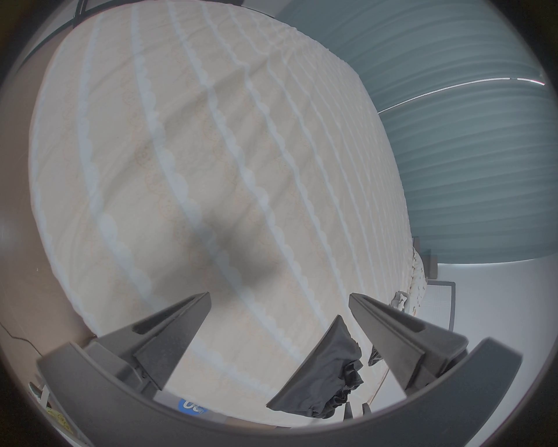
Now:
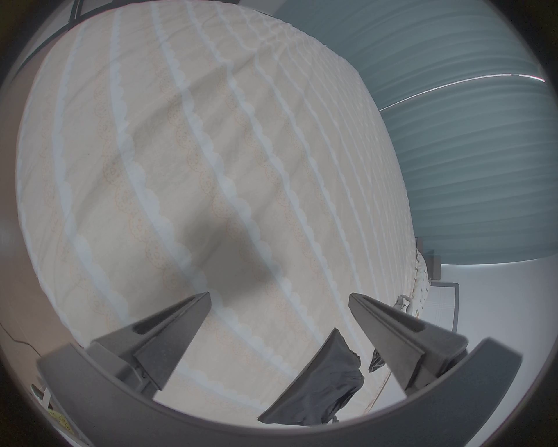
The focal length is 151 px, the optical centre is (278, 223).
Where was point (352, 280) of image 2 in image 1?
[353, 270]
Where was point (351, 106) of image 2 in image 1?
[352, 109]
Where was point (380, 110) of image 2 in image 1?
[379, 112]
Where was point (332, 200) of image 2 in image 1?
[336, 194]
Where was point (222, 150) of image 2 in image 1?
[243, 144]
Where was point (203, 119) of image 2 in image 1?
[226, 115]
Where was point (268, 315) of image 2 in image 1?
[280, 295]
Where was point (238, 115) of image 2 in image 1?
[255, 114]
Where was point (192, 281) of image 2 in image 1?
[216, 259]
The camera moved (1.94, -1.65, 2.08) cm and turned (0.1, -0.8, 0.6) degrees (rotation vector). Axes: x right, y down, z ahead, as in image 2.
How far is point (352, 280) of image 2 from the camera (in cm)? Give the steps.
Match in image 1: (353, 270)
Lens distortion: too large to triangulate
Estimated depth ≈ 29.0 cm
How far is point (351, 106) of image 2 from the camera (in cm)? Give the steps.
Match in image 1: (352, 109)
Lens distortion: too large to triangulate
Estimated depth ≈ 40.4 cm
